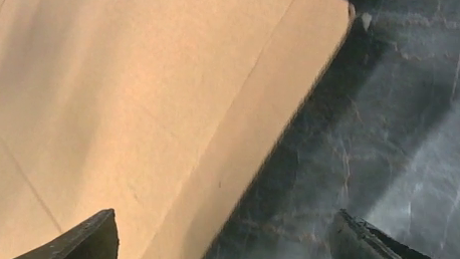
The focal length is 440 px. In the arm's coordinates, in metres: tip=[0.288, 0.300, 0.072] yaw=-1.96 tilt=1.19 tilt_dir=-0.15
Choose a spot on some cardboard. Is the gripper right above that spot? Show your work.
Cardboard: pixel (140, 41)
Spot straight below the gripper: (293, 232)
Gap right in the picture: about -0.072 m
Gap up in the picture: about 0.104 m
Picture right, in the arm's axes = (cos(yaw), sin(yaw)) = (cos(-1.96), sin(-1.96)) = (-0.379, -0.925)
Picture up, in the arm's axes = (-sin(yaw), cos(yaw)) = (0.925, -0.379)
Move = gap right * picture right + gap up * picture up = -0.072 * (-0.379, -0.925) + 0.104 * (0.925, -0.379) = (0.123, 0.027) m
Goal = tip + move = (0.288, 0.300) + (0.123, 0.027) = (0.411, 0.327) m
Distance to move = sqrt(0.123^2 + 0.027^2) = 0.126 m
Lined up (within 0.02 m)? 0.126 >= 0.02, so no
